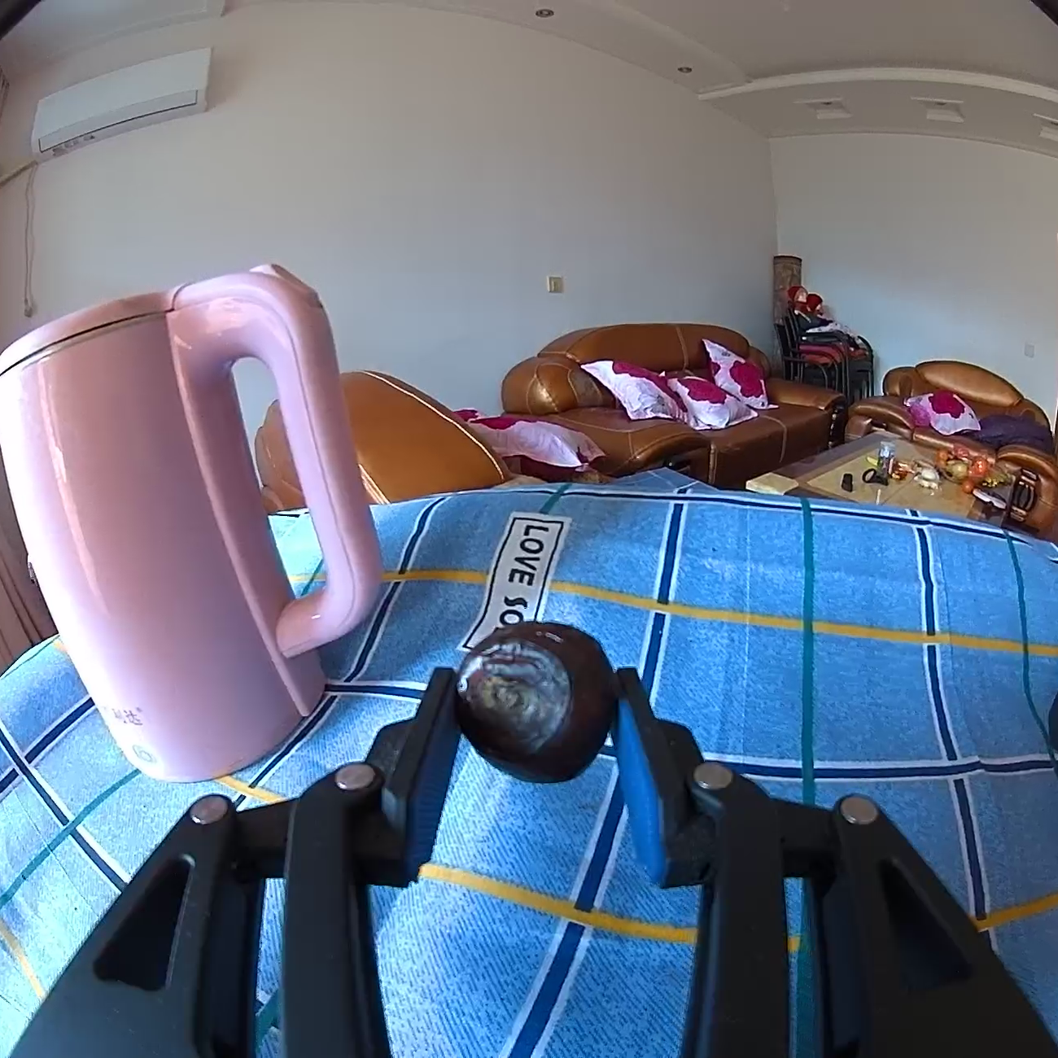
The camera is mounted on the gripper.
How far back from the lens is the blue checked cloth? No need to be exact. 22 centimeters
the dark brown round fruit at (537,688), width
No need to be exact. 4 centimeters
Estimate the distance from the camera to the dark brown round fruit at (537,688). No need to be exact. 10 centimeters
